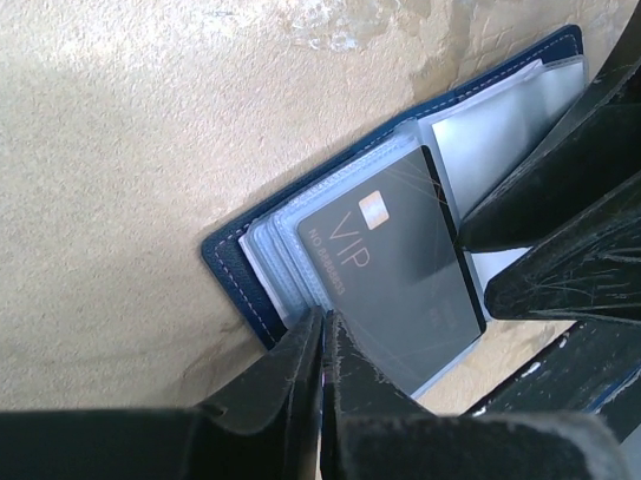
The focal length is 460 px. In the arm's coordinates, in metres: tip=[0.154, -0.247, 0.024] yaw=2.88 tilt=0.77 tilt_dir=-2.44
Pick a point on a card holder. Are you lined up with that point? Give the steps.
Card holder: at (224, 256)
Spot straight below the gripper: (306, 306)
Error right in the picture: about -0.028 m
Error up in the picture: about 0.021 m
Picture right, in the arm's axes = (cos(yaw), sin(yaw)) = (cos(2.88), sin(2.88)) = (-0.966, 0.259)
Picture up, in the arm's axes = (-sin(yaw), cos(yaw)) = (-0.259, -0.966)
Move = error right * picture right + error up * picture up = -0.028 * (-0.966, 0.259) + 0.021 * (-0.259, -0.966) = (0.022, -0.028) m
Goal = tip + move = (0.154, -0.247) + (0.022, -0.028) = (0.176, -0.275) m
Length of the move = sqrt(0.022^2 + (-0.028)^2) = 0.036 m
Lined up (within 0.02 m)? 0.036 >= 0.02, so no
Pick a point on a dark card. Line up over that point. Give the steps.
Dark card: at (379, 244)
Spot straight below the gripper: (306, 306)
Error right in the picture: about 0.022 m
Error up in the picture: about 0.021 m
Picture right, in the arm's axes = (cos(yaw), sin(yaw)) = (cos(2.88), sin(2.88)) = (-0.966, 0.259)
Picture up, in the arm's axes = (-sin(yaw), cos(yaw)) = (-0.259, -0.966)
Move = error right * picture right + error up * picture up = 0.022 * (-0.966, 0.259) + 0.021 * (-0.259, -0.966) = (-0.027, -0.015) m
Goal = tip + move = (0.154, -0.247) + (-0.027, -0.015) = (0.127, -0.262) m
Length of the move = sqrt((-0.027)^2 + (-0.015)^2) = 0.031 m
Lined up to begin with (within 0.02 m)? 0.031 >= 0.02, so no
